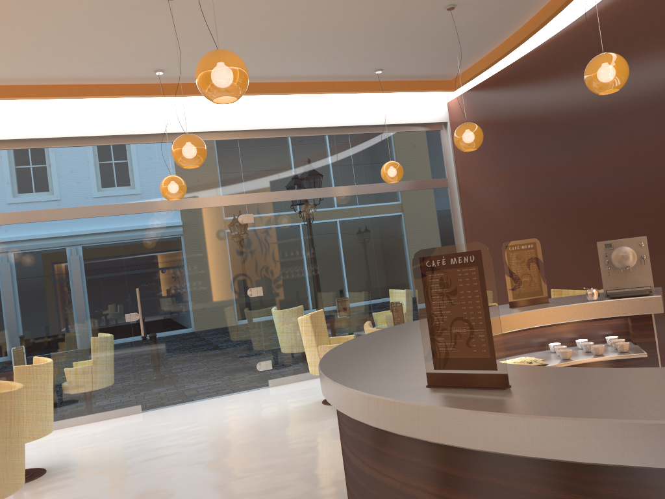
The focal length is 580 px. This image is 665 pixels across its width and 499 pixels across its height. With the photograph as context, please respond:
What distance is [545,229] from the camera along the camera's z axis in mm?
7127

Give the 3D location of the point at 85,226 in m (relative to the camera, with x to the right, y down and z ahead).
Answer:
(-3.06, -0.29, 7.14)

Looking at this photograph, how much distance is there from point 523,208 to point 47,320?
6.10m

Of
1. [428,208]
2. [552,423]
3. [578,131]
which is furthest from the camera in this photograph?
[428,208]

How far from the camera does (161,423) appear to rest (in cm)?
651

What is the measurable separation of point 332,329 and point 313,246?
3.92 feet

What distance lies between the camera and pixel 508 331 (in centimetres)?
329

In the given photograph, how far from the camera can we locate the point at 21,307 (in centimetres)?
684

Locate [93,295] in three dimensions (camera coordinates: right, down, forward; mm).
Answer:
(-2948, 574, 7115)

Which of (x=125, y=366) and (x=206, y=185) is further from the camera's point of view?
(x=206, y=185)

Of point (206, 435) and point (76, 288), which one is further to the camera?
point (76, 288)

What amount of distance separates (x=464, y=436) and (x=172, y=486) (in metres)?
3.59

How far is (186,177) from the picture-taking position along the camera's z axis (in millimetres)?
7600

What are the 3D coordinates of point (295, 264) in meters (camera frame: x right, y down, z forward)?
(-0.52, 0.21, 8.01)

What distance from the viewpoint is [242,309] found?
7720 millimetres

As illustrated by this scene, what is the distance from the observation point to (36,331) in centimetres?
687

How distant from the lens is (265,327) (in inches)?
307

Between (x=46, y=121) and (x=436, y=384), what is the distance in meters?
6.78

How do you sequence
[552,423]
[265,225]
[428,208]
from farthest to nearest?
1. [428,208]
2. [265,225]
3. [552,423]

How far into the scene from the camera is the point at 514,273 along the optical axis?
362cm

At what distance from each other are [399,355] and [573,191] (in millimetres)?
4988

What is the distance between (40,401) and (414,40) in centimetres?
541
